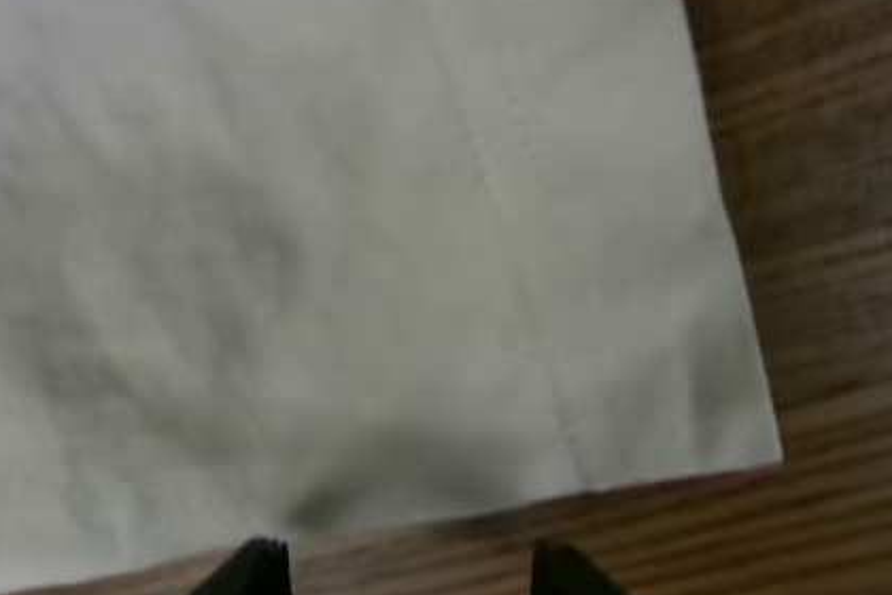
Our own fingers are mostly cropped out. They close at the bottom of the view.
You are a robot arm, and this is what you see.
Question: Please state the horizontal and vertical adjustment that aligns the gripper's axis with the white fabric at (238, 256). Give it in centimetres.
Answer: Left: 2.3 cm and up: 4.0 cm

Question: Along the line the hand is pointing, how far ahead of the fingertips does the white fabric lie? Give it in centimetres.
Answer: 1.7 cm

